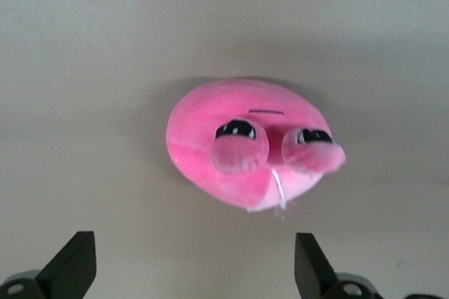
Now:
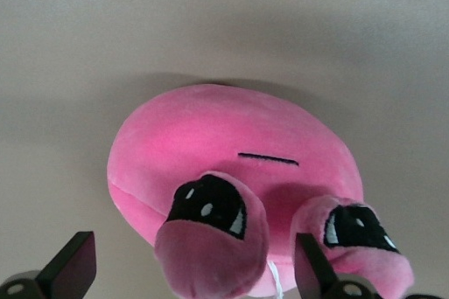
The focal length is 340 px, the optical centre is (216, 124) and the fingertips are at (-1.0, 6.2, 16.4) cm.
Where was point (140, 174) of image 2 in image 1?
[191, 131]
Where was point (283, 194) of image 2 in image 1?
[276, 129]
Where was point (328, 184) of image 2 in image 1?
[302, 124]
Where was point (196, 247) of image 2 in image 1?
[231, 145]
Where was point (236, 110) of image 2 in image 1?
[245, 88]
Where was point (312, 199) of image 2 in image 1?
[292, 131]
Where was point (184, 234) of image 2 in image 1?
[224, 142]
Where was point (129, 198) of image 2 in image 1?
[185, 148]
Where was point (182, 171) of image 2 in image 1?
[217, 124]
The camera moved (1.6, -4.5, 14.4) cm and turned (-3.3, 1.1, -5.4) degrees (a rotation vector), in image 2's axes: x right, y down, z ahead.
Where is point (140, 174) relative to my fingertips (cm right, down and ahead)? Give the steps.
In image 1: (191, 131)
Lens distortion: small
With the camera's turn undone = (191, 131) rotated by (3.3, -1.1, 5.4) degrees = (185, 109)
Shift in y = 109 - 174 = -65 px
Pixels from centre = 109 - 124 = -15 px
Depth = (focal length × move down - pixels from centre × move ahead) / shift = (340 × (-4.5) - (-15) × 14.4) / (-65) = (-1530 - (-216)) / (-65) = -1314 / (-65) = 20.2 cm
Right of the camera = (x - centre x) × depth / focal length = (140 - 216) × 20.2 / 340 = -4.5 cm
Down from the camera = (y - centre y) × depth / focal length = (174 - 124) × 20.2 / 340 = 3.0 cm
Offset = (right, down, depth) - fingertips = (-4.5, 3.0, 20.2) - (-1.0, 6.2, 16.4) = (-3.5, -3.2, 3.8) cm
If I closed now, would that point be between the fingertips? no
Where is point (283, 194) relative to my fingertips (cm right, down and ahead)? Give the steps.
In image 1: (276, 129)
Lens distortion: small
With the camera's turn undone = (276, 129) rotated by (3.3, -1.1, 5.4) degrees = (270, 115)
Shift in y = 115 - 194 = -79 px
Pixels from centre = 115 - 124 = -9 px
Depth = (focal length × move down - pixels from centre × move ahead) / shift = (340 × (-4.5) - (-9) × 14.4) / (-79) = (-1530 - (-129.6)) / (-79) = -1400.4 / (-79) = 17.7 cm
Right of the camera = (x - centre x) × depth / focal length = (283 - 216) × 17.7 / 340 = 3.5 cm
Down from the camera = (y - centre y) × depth / focal length = (194 - 124) × 17.7 / 340 = 3.6 cm
Offset = (right, down, depth) - fingertips = (3.5, 3.6, 17.7) - (-1.0, 6.2, 16.4) = (4.5, -2.6, 1.3) cm
If I closed now, would that point be between the fingertips? no
